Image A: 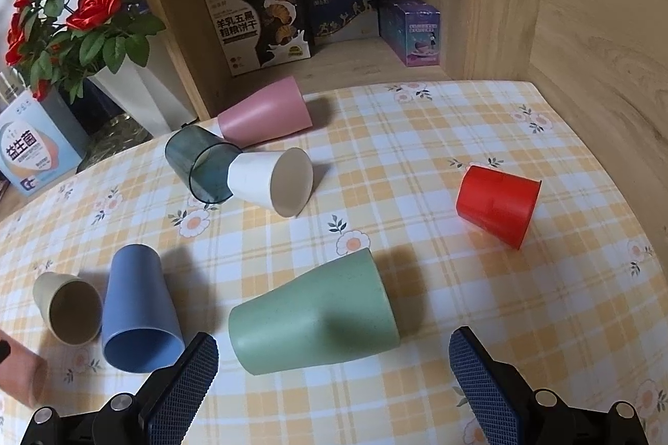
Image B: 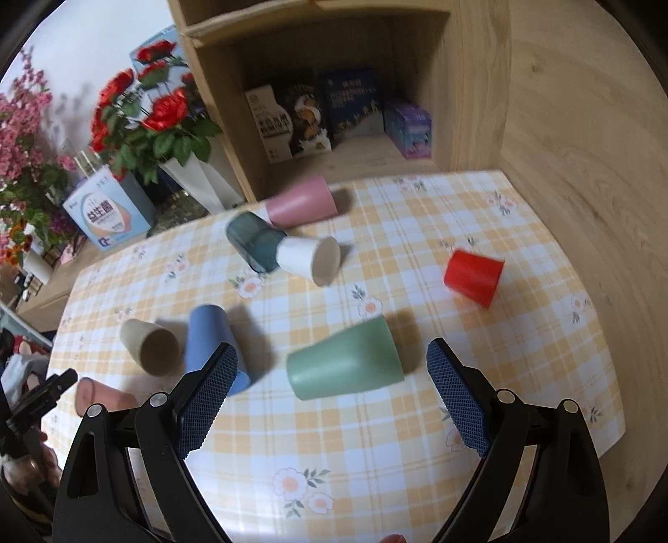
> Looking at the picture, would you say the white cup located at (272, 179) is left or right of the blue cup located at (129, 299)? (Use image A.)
right
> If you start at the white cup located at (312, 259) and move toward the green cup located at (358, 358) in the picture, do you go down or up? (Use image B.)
down
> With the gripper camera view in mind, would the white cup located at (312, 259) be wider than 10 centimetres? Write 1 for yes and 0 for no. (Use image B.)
0
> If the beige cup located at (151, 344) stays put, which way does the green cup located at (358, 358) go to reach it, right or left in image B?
left
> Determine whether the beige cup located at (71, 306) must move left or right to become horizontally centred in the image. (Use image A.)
right
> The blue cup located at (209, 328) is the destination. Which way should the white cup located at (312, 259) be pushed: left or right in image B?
left
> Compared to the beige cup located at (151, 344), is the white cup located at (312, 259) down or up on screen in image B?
up
